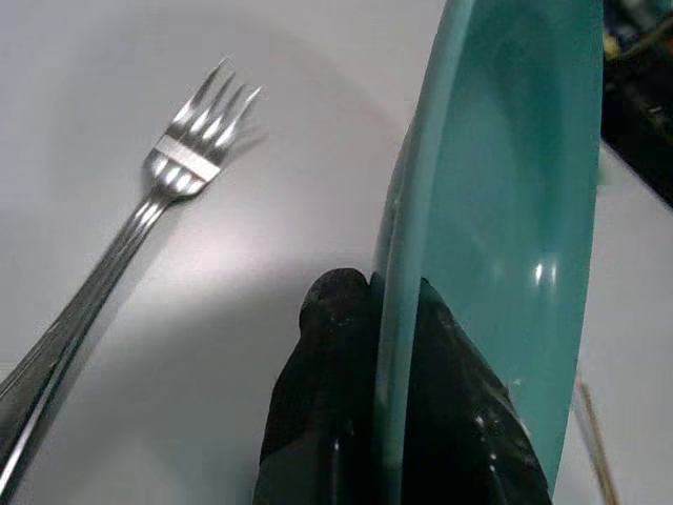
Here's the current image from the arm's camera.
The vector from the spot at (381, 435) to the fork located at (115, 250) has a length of 4.9 inches.
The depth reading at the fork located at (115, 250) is 5.9 inches.
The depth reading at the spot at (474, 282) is 6.6 inches.
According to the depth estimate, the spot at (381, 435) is 2.4 inches from the camera.
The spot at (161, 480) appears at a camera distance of 5.0 inches.
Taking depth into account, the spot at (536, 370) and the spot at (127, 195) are 7.8 inches apart.
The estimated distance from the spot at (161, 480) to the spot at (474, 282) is 5.0 inches.
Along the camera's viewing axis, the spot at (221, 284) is 6.7 inches out.
